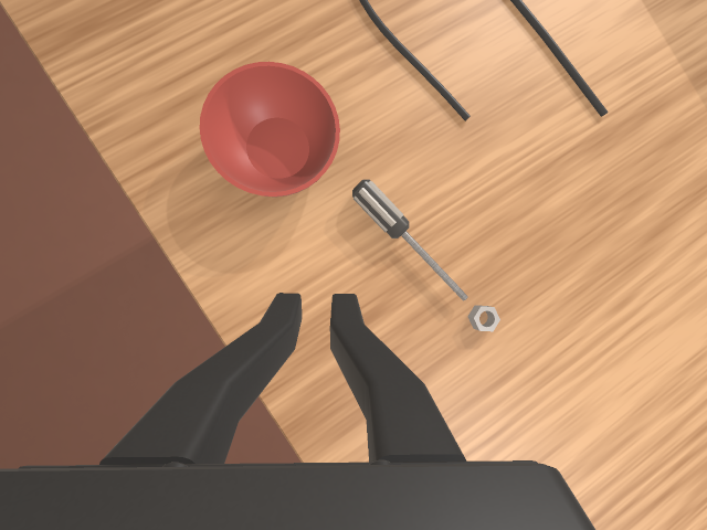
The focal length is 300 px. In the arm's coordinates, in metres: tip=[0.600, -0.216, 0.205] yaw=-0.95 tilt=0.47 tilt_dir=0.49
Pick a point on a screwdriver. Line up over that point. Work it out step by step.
Screwdriver: at (396, 224)
Spot straight below the gripper: (319, 292)
Gap right in the image: about 0.056 m
Gap up in the image: about 0.051 m
Image right, in the arm's axes = (cos(yaw), sin(yaw)) = (cos(-0.95), sin(-0.95)) = (0.582, -0.813)
Image up, in the arm's axes = (-sin(yaw), cos(yaw)) = (0.813, 0.582)
Move = gap right * image right + gap up * image up = 0.056 * (0.582, -0.813) + 0.051 * (0.813, 0.582) = (0.074, -0.016) m
Target = tip + move = (0.600, -0.216) + (0.074, -0.016) = (0.674, -0.232) m
Length of the move = sqrt(0.074^2 + (-0.016)^2) = 0.076 m
Lined up before the move (within 0.02 m)? 0.076 >= 0.02, so no
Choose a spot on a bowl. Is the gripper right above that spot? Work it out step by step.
Bowl: at (270, 128)
Spot straight below the gripper: (319, 292)
Gap right in the image: about -0.040 m
Gap up in the image: about 0.125 m
Image right, in the arm's axes = (cos(yaw), sin(yaw)) = (cos(-0.95), sin(-0.95)) = (0.582, -0.813)
Image up, in the arm's axes = (-sin(yaw), cos(yaw)) = (0.813, 0.582)
Move = gap right * image right + gap up * image up = -0.040 * (0.582, -0.813) + 0.125 * (0.813, 0.582) = (0.078, 0.105) m
Target = tip + move = (0.600, -0.216) + (0.078, 0.105) = (0.678, -0.111) m
Length of the move = sqrt(0.078^2 + 0.105^2) = 0.131 m
Lined up (within 0.02 m)? 0.131 >= 0.02, so no
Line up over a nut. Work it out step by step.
Nut: at (489, 321)
Spot straight below the gripper: (319, 292)
Gap right in the image: about 0.137 m
Gap up in the image: about -0.023 m
Image right, in the arm's axes = (cos(yaw), sin(yaw)) = (cos(-0.95), sin(-0.95)) = (0.582, -0.813)
Image up, in the arm's axes = (-sin(yaw), cos(yaw)) = (0.813, 0.582)
Move = gap right * image right + gap up * image up = 0.137 * (0.582, -0.813) + (-0.023) * (0.813, 0.582) = (0.061, -0.125) m
Target = tip + move = (0.600, -0.216) + (0.061, -0.125) = (0.661, -0.341) m
Length of the move = sqrt(0.061^2 + (-0.125)^2) = 0.139 m
Lined up before the move (within 0.02 m)? 0.139 >= 0.02, so no
